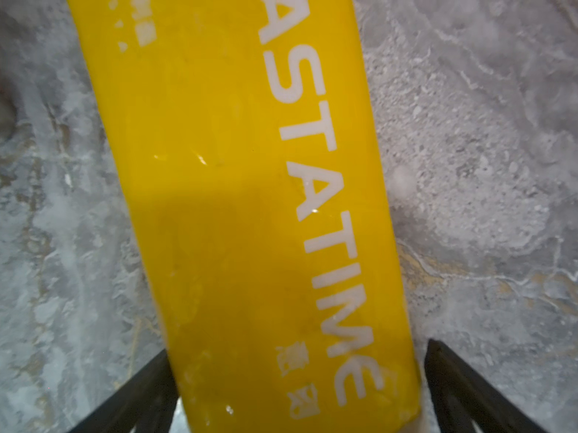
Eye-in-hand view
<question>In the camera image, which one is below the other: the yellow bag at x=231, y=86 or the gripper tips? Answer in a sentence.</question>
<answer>In the camera image, the gripper tips are below the yellow bag at x=231, y=86.</answer>
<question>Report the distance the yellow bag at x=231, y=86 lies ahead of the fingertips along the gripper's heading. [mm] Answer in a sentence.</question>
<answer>The fingertips would draw even with the yellow bag at x=231, y=86 after a forward move of 16 mm.</answer>
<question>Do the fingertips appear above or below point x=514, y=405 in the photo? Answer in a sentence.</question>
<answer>The fingertips appear above point x=514, y=405 in the photo.</answer>
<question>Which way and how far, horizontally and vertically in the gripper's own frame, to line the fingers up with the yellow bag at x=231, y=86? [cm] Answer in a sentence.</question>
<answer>The sideways and vertical offset from the gripper's axis to the yellow bag at x=231, y=86 is 1.8 cm to the left and 8.7 cm up.</answer>
